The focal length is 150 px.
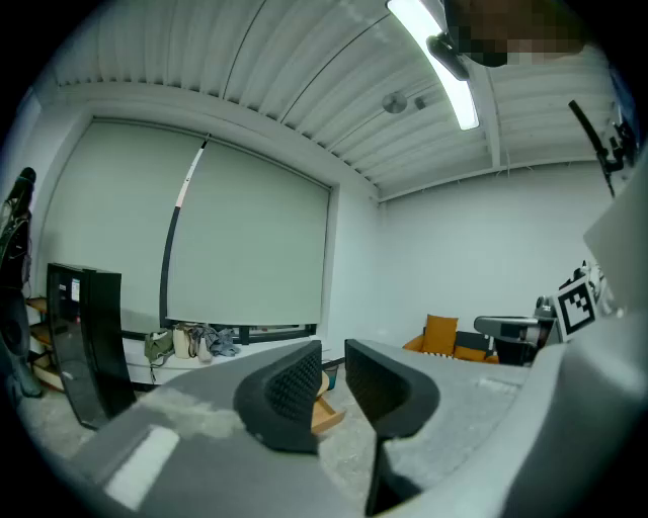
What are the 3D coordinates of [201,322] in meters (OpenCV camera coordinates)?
(-1.214, 0.601, 1.185)

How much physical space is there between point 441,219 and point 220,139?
2.956 m

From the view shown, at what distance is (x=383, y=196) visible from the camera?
242.6 cm

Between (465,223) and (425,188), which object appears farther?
(425,188)

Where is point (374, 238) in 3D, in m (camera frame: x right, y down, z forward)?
(0.785, -0.373, 2.409)

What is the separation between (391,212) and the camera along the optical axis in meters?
2.432

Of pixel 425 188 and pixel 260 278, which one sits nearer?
pixel 260 278

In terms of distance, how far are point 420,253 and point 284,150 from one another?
87.68 inches

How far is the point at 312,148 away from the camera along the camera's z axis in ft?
5.426

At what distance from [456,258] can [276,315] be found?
2.304 meters

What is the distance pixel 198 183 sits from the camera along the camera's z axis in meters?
1.159

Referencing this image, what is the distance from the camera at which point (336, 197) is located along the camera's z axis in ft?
6.574

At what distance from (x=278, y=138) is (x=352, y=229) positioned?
1496mm

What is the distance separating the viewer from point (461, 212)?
62.57 inches

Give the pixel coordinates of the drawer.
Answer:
[327, 413]

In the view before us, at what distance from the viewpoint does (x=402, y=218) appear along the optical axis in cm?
226.8

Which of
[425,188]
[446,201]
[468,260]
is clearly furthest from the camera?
[425,188]

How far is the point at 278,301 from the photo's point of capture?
1.623 m
